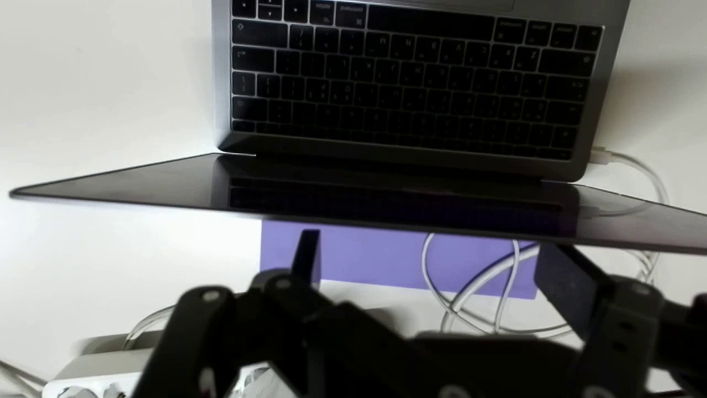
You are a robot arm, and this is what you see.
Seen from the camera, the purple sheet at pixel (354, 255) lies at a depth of 0.37 metres.
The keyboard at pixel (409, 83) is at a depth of 0.31 metres.
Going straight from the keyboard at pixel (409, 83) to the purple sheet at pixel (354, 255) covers 0.16 metres.
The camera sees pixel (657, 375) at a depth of 0.41 metres.
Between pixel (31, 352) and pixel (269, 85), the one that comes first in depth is pixel (269, 85).
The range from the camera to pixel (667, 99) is 0.33 metres.
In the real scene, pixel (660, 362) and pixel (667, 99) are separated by 0.30 metres, point to point.
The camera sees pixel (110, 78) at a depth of 0.32 metres.
